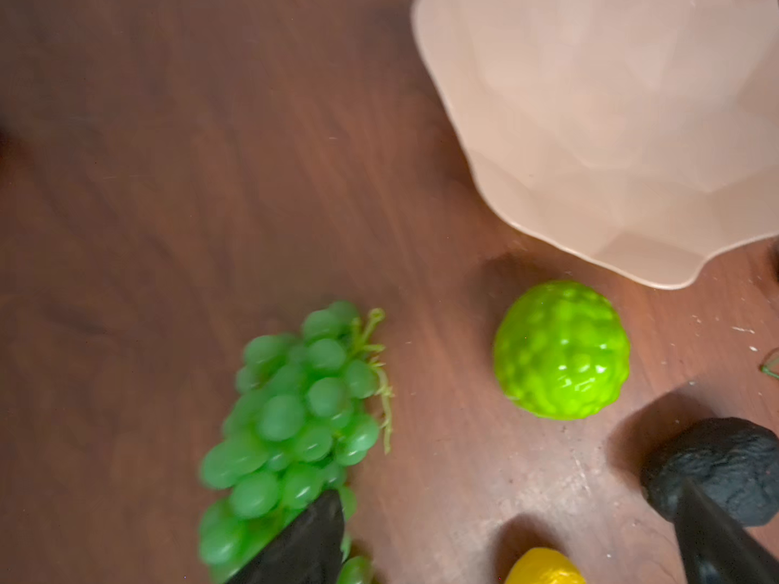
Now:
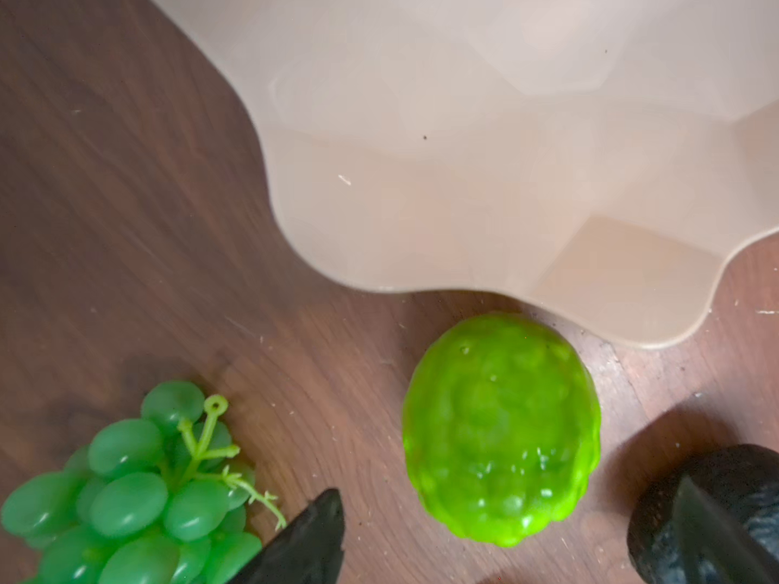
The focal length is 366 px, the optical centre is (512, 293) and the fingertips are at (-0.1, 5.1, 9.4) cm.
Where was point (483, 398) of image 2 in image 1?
[566, 310]
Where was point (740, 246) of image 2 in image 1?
[714, 253]
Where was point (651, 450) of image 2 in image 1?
[657, 422]
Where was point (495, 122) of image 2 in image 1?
[568, 176]
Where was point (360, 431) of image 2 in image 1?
[452, 365]
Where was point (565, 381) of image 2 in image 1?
[610, 312]
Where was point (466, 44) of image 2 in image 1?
[557, 134]
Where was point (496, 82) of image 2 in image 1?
[570, 156]
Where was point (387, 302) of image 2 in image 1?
[485, 276]
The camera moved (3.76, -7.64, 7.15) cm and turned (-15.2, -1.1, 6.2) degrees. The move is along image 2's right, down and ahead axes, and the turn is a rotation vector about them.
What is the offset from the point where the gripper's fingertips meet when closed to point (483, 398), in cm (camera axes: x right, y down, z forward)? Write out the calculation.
Match in image 1: (566, 310)
Lens distortion: small
Without the rotation = (566, 310) rotated by (15.2, 1.1, -6.2) degrees = (571, 205)
Disparity in y = 205 − 398 = -193 px
Pixels from centre = 205 − 293 = -88 px
Depth = (focal length × move down − pixels from centre × move ahead) ÷ disparity = (366 × (-7.64) − (-88) × 7.15) ÷ (-193) = (-2796.24 − (-629.2)) ÷ (-193) = -2167.04 ÷ (-193) = 11.2 cm
Right of the camera ≈ -0.9 cm
Down from the camera ≈ 3.0 cm
Offset = (right, down, depth) − fingertips = (-0.9, 3.0, 11.2) − (-0.1, 5.1, 9.4) = (-0.8, -2.1, 1.8) cm
Would the fingertips close on that exact spot? no
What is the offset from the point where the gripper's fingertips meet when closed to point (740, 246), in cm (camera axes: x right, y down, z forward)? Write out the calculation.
Match in image 1: (714, 253)
Lens distortion: small
Without the rotation = (714, 253) rotated by (15.2, 1.1, -6.2) degrees = (728, 124)
Disparity in y = 124 − 246 = -122 px
Pixels from centre = 124 − 293 = -169 px
Depth = (focal length × move down − pixels from centre × move ahead) ÷ disparity = (366 × (-7.64) − (-169) × 7.15) ÷ (-122) = (-2796.24 − (-1208.35)) ÷ (-122) = -1587.89 ÷ (-122) = 13.0 cm
Right of the camera = (x − centre x) × depth ÷ focal length = (740 − 512) × 13.0 ÷ 366 = 8.1 cm
Down from the camera = (y − centre y) × depth ÷ focal length = (246 − 293) × 13.0 ÷ 366 = -1.7 cm
Offset = (right, down, depth) − fingertips = (8.1, -1.7, 13.0) − (-0.1, 5.1, 9.4) = (8.2, -6.8, 3.6) cm
Would the fingertips close on that exact spot? no
